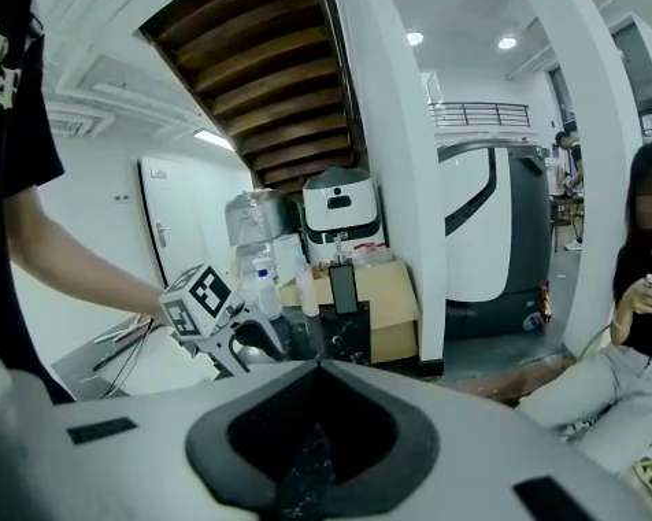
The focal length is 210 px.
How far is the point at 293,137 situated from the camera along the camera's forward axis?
1919 mm

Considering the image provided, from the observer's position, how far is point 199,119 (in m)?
2.11

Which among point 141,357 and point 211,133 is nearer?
point 141,357

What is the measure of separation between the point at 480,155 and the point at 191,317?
47.34 inches

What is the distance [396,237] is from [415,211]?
49.9 cm

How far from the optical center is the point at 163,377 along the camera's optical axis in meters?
0.36

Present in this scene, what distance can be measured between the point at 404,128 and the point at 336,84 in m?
1.41

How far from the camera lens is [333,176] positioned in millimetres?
1367

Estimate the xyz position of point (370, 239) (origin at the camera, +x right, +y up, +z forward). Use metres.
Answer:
(0.311, 0.149, 1.425)

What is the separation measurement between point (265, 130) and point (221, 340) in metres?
2.26

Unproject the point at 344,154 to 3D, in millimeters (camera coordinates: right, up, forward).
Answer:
(215, 1238, 2260)

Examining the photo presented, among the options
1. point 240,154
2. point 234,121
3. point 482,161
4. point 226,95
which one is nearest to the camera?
point 482,161

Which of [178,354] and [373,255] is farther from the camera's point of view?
[373,255]

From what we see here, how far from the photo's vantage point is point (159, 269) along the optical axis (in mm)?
2188

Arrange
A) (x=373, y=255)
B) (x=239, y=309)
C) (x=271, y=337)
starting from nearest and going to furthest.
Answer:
1. (x=239, y=309)
2. (x=271, y=337)
3. (x=373, y=255)

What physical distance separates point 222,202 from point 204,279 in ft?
12.74

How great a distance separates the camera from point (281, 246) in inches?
48.47

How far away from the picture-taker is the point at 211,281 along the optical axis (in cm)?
24.9

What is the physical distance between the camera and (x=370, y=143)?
5.754 ft

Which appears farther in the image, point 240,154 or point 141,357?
point 240,154

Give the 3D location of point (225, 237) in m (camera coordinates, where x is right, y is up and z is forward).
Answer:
(-1.834, 0.417, 3.545)

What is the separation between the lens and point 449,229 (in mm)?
937

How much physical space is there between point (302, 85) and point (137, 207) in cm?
226.2
